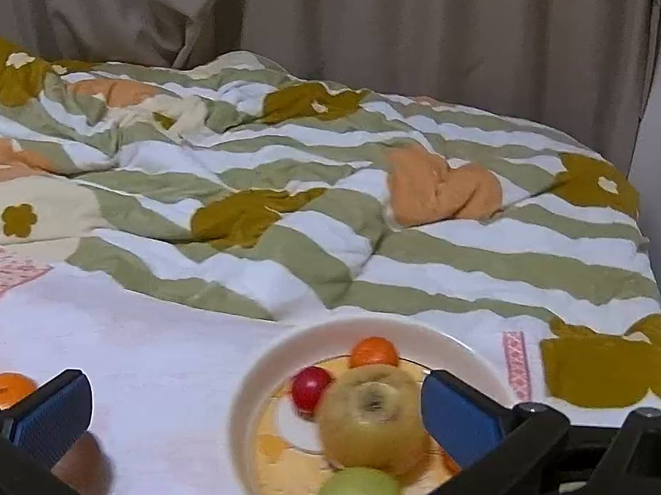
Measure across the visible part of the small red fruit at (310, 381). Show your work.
True size ≈ 3.3 cm
Endpoints: (296, 409), (319, 367)
Apparent size = sqrt((319 - 296)^2 + (409 - 367)^2) = 48 px
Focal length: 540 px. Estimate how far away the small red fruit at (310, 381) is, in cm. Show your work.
Depth = focal length * true size / apparent size = 540 * 3.3 / 48 = 37.1 cm
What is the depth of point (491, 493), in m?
0.06
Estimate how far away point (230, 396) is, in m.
0.34
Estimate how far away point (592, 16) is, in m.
1.05
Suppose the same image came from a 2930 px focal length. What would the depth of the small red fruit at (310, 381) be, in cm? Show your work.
Depth = focal length * true size / apparent size = 2930 * 3.3 / 48 = 201.4 cm
